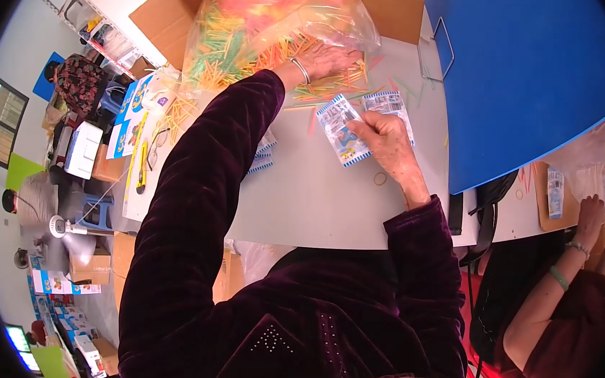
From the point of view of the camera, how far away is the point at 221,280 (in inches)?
22.38

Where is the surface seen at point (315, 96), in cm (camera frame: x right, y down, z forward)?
(2.3, -17.7, 39.9)

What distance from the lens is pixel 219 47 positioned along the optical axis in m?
0.377

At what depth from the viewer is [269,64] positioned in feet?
1.346

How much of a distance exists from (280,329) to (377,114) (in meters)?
0.276

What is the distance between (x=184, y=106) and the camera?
1.600ft

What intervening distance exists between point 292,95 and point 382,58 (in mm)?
211

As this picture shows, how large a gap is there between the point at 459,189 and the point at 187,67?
61.2cm

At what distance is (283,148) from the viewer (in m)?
0.394

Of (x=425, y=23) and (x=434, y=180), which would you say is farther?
(x=425, y=23)

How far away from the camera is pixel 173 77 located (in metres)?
0.478

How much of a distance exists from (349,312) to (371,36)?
0.474 m

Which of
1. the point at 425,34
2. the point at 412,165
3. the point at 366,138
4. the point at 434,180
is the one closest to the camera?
the point at 412,165

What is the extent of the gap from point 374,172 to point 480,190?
0.621 ft

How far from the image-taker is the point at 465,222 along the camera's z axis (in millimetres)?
295

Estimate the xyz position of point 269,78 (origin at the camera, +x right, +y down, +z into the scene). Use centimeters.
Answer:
(-4.8, -15.6, 28.5)

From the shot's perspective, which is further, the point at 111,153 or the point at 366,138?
the point at 111,153

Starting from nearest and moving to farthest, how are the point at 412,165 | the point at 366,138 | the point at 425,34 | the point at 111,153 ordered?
the point at 412,165 → the point at 366,138 → the point at 425,34 → the point at 111,153

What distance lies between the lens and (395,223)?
0.950ft

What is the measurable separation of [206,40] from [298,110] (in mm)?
274

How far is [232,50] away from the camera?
15.21 inches

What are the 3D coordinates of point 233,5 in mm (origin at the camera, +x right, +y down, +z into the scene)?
(-169, -430, 371)

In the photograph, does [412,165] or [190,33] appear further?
[190,33]
